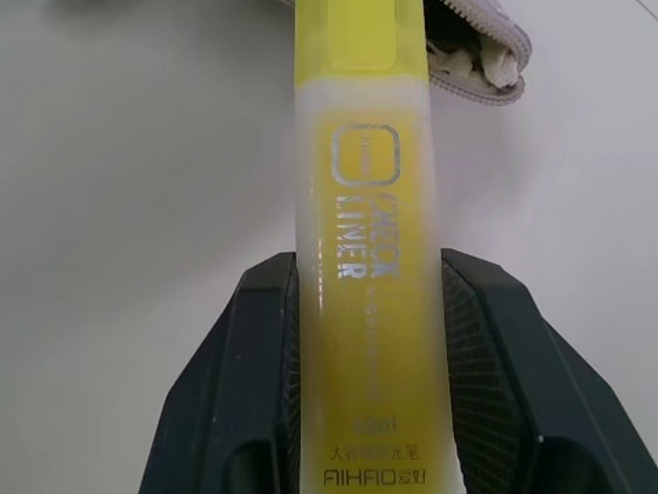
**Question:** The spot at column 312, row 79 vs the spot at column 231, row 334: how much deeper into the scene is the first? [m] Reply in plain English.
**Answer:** Roughly 0.023 meters.

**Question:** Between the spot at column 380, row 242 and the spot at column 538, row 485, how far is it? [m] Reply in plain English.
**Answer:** Roughly 0.039 meters in a straight line.

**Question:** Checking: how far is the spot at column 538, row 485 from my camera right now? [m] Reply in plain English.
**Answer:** The spot at column 538, row 485 sits about 0.062 meters away.

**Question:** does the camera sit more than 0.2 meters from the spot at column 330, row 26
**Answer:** nope

